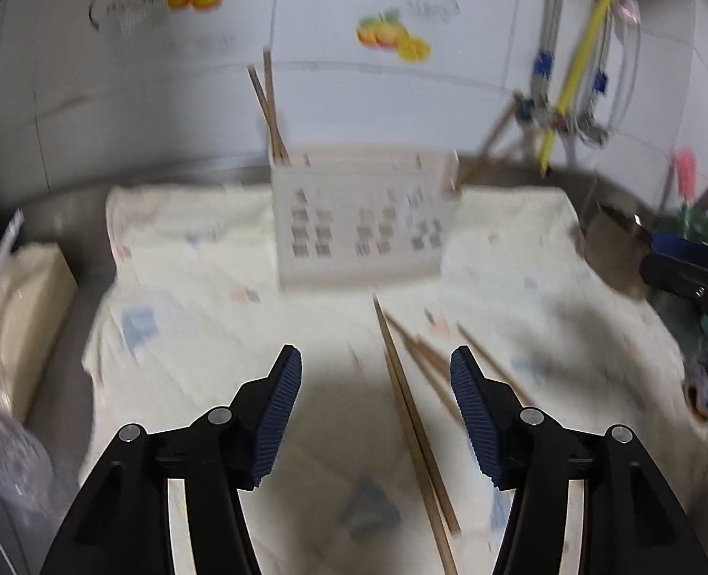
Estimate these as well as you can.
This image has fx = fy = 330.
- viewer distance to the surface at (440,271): 39.1 cm
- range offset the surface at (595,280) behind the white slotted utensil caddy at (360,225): 9.9 cm
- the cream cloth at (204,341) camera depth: 27.8 cm
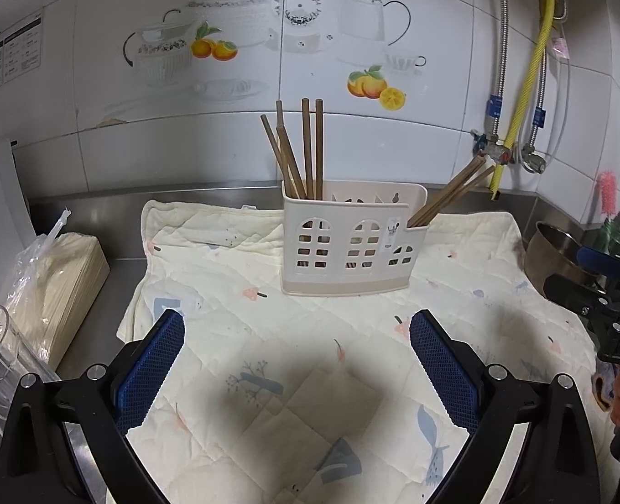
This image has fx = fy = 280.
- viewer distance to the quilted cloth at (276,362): 29.1 cm
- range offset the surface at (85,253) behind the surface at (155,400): 9.5 cm
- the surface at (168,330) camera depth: 9.4 cm
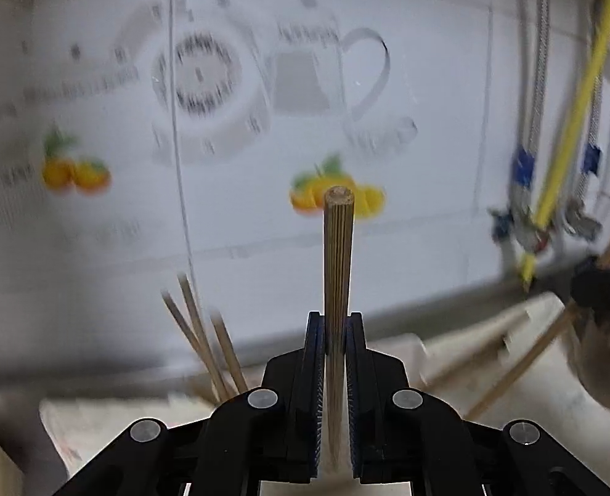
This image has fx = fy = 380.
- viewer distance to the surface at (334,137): 33.7 cm
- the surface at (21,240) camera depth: 28.0 cm
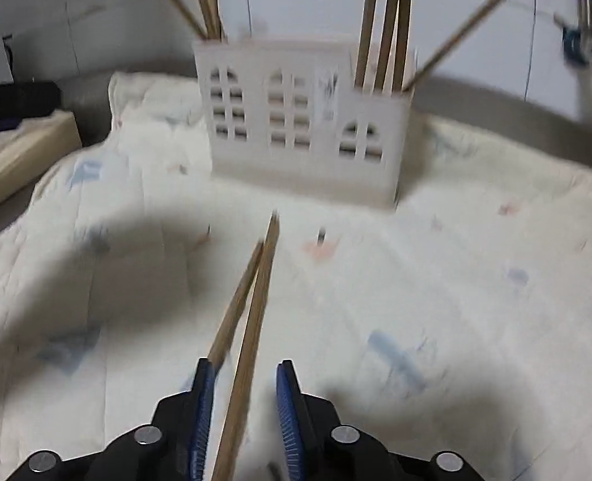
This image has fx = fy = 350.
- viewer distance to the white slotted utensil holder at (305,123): 28.2 cm
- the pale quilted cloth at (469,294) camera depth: 22.9 cm
